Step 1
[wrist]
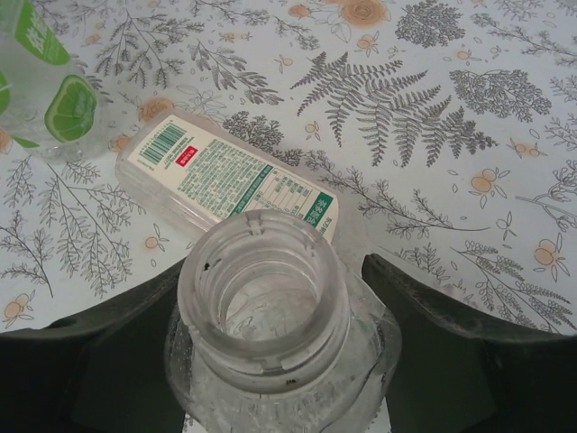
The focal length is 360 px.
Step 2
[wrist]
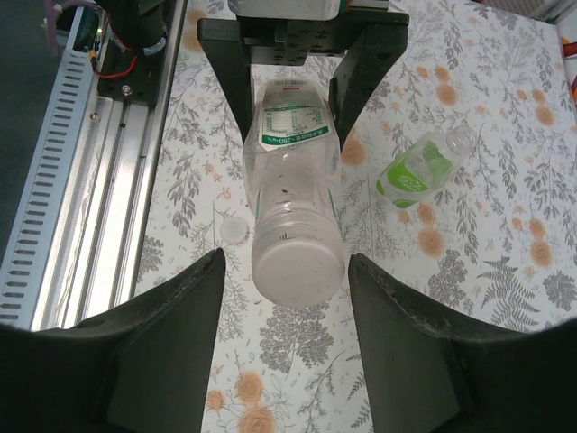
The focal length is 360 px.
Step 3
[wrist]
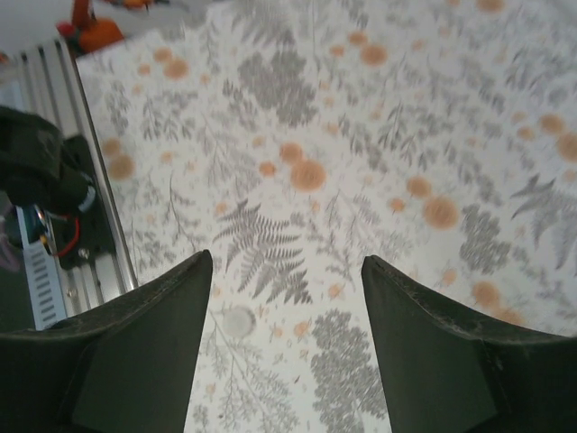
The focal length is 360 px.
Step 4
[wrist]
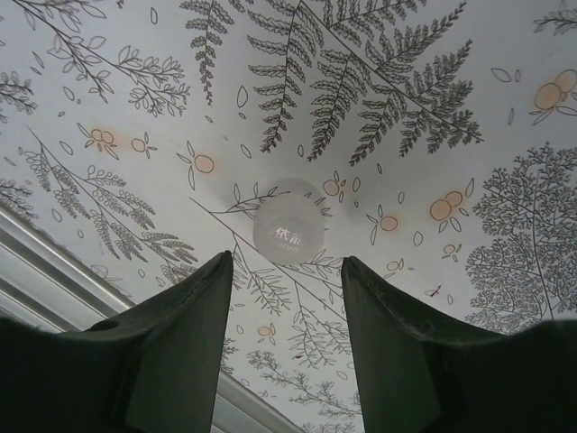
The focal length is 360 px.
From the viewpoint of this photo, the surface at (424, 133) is 145 mm away.
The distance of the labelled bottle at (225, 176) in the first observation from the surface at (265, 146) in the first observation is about 89 mm.
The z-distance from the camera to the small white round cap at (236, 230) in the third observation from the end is 437 mm.
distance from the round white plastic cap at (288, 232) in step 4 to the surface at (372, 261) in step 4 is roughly 49 mm
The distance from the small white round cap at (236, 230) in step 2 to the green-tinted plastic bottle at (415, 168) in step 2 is 224 mm.
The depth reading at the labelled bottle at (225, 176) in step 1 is 181 mm.
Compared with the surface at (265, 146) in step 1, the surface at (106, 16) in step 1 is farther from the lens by 80 mm.
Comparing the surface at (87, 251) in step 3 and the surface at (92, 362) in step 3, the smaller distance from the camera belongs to the surface at (92, 362) in step 3.
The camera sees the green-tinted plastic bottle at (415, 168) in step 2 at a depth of 403 mm.
